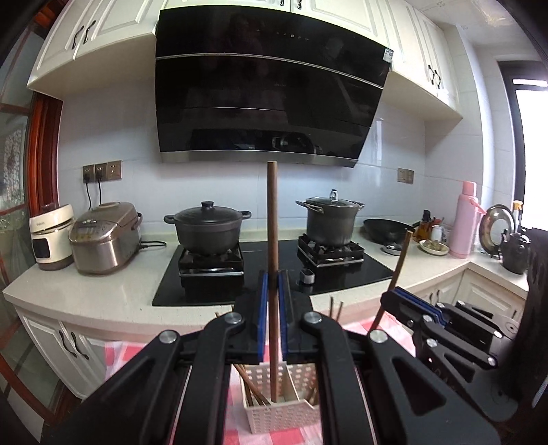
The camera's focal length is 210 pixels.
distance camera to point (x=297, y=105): 0.721 metres.
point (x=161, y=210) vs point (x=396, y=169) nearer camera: Point (x=161, y=210).
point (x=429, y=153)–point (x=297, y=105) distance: 1.131 metres.
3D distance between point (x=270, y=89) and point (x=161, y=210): 0.717 metres.
